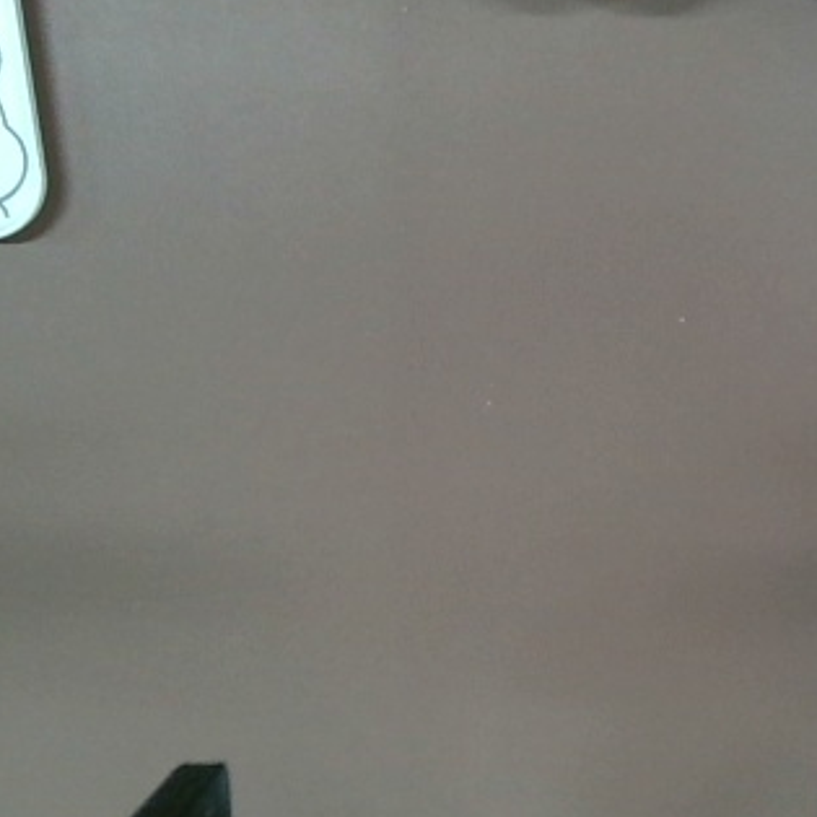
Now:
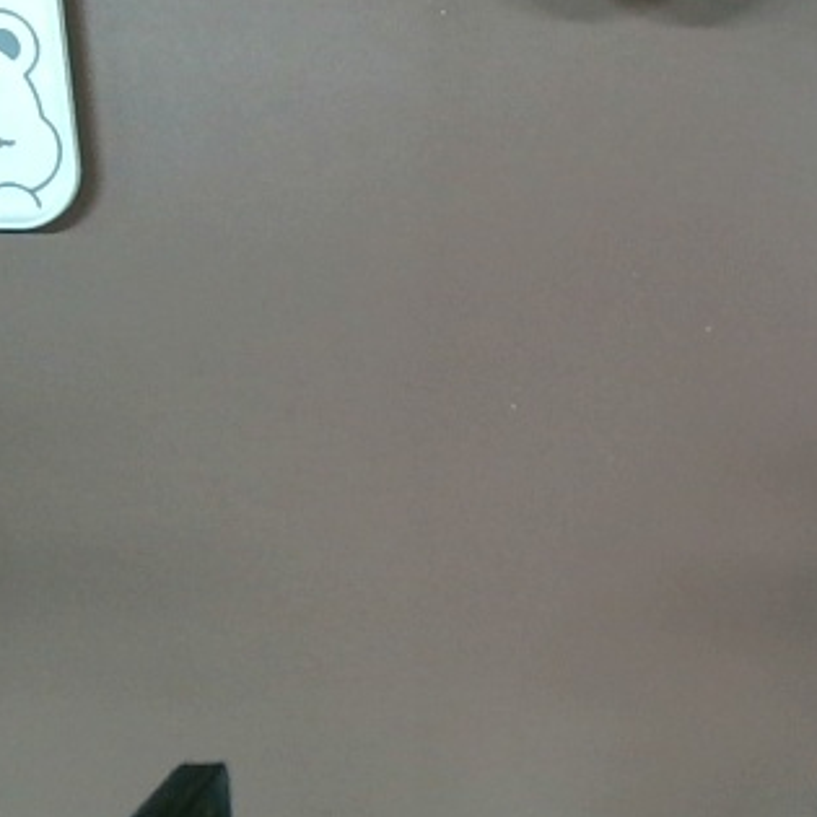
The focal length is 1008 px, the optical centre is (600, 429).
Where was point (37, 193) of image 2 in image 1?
[4, 203]
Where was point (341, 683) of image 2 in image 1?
[326, 685]
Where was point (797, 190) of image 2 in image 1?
[767, 178]
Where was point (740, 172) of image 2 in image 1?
[708, 161]
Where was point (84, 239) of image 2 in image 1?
[53, 247]
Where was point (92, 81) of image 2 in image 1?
[55, 89]
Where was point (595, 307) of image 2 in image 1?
[567, 301]
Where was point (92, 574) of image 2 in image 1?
[73, 583]
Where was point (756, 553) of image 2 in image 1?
[737, 544]
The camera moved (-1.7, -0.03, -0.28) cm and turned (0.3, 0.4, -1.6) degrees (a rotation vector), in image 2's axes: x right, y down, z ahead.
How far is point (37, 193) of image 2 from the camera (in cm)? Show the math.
Match in image 1: (4, 203)
Lens distortion: small
With the camera's turn undone = (4, 203) rotated by (-0.3, -0.4, 1.6) degrees = (2, 191)
Parallax in x = 2 − 37 = -35 px
Pixels from centre = 2 − 600 = -598 px
Depth = (focal length × move right − pixels from centre × move ahead) / parallax = (1008 × (-1.7) − (-598) × (-0.28)) / (-35) = (-1713.6 − 167.44) / (-35) = -1881.04 / (-35) = 53.7 cm
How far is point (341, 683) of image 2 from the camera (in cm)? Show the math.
Match in image 1: (326, 685)
Lens distortion: small
With the camera's turn undone = (326, 685) rotated by (-0.3, -0.4, 1.6) degrees = (311, 683)
Parallax in x = 311 − 341 = -30 px
Pixels from centre = 311 − 600 = -289 px
Depth = (focal length × move right − pixels from centre × move ahead) / parallax = (1008 × (-1.7) − (-289) × (-0.28)) / (-30) = (-1713.6 − 80.92) / (-30) = -1794.52 / (-30) = 59.8 cm
